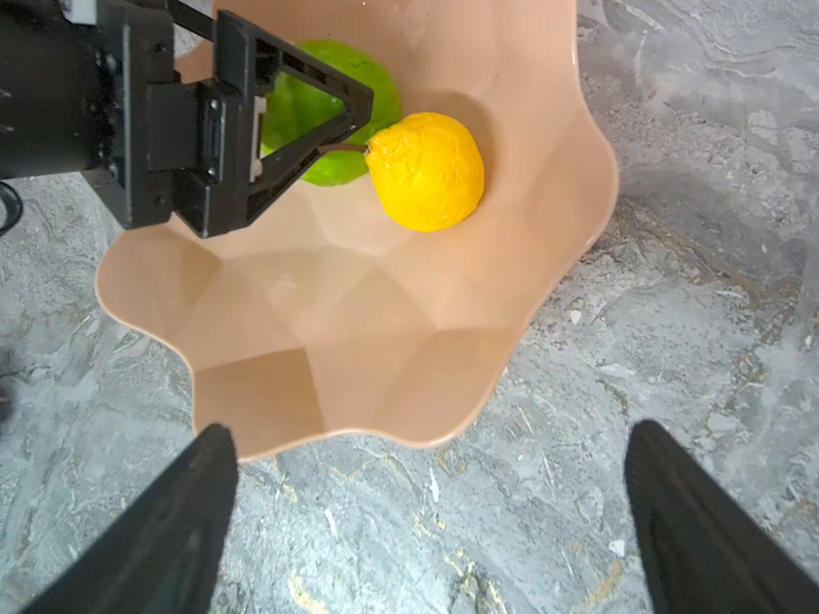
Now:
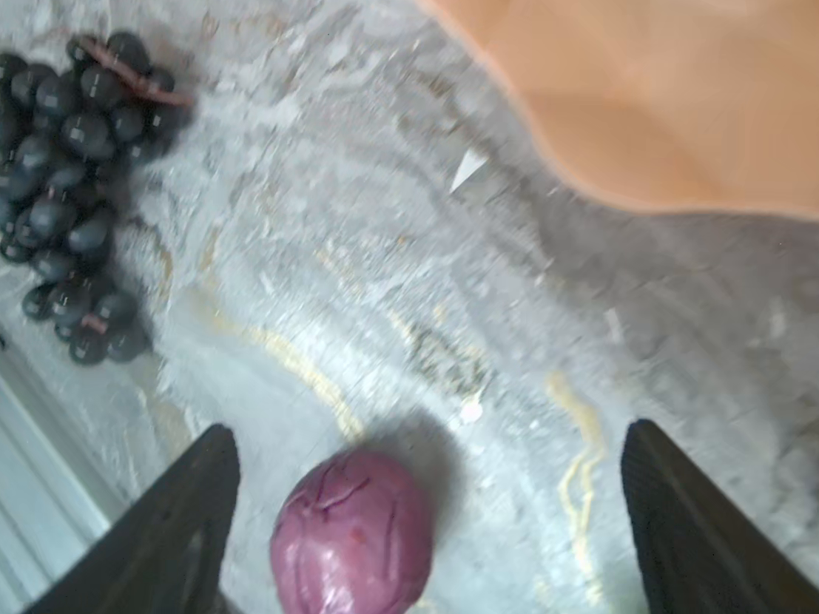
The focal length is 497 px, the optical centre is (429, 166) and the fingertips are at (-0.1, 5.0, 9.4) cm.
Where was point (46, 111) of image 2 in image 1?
out of view
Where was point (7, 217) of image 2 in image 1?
out of view
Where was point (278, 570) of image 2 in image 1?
out of view
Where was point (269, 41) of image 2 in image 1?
[72, 328]
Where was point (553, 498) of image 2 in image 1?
out of view
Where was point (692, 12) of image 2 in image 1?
[348, 259]
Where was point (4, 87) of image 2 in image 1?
out of view
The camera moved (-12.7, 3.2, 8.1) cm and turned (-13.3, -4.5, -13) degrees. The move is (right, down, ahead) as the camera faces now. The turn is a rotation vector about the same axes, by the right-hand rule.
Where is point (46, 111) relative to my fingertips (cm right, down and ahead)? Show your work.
In image 1: out of view, so can't triangulate
Depth: about 22.8 cm
Right of the camera = (x - centre x) * depth / focal length = (46 - 429) * 22.8 / 497 = -17.6 cm
Down from the camera = (y - centre y) * depth / focal length = (111 - 166) * 22.8 / 497 = -2.5 cm
Offset = (right, down, depth) - fingertips = (-17.6, -2.5, 22.8) - (-0.1, 5.0, 9.4) = (-17.5, -7.5, 13.4) cm
Would the fingertips close on that exact spot? no
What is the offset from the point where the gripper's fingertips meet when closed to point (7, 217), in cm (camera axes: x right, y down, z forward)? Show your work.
In image 1: out of view, so can't triangulate
Depth: about 24.4 cm
Right of the camera: about -20.7 cm
Down from the camera: about 2.3 cm
Offset = (right, down, depth) - fingertips = (-20.7, 2.3, 24.4) - (-0.1, 5.0, 9.4) = (-20.6, -2.7, 15.0) cm
Would the fingertips close on that exact spot? no
